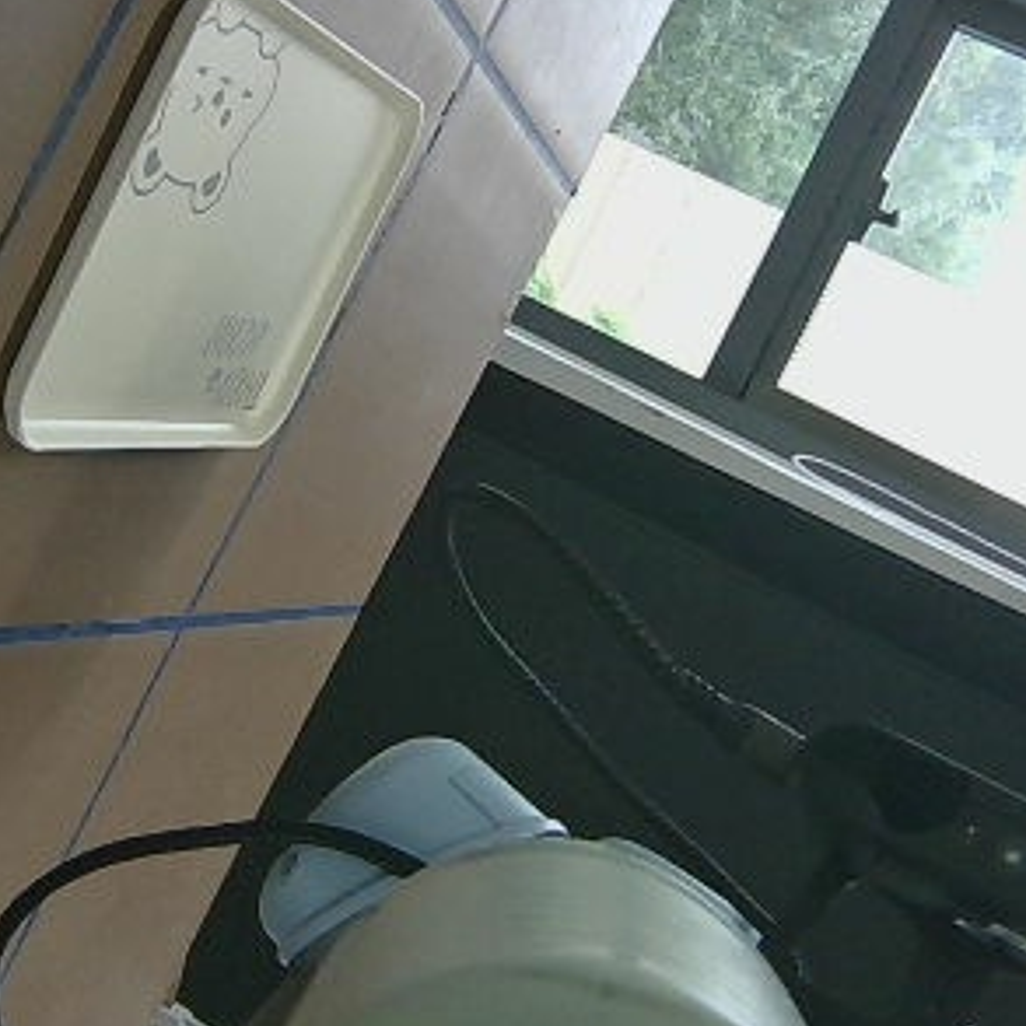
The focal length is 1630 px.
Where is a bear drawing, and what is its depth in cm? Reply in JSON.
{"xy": [215, 103], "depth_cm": 72.4}
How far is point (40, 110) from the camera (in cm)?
60.5
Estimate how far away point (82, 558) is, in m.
0.818
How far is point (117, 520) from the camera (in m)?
0.836
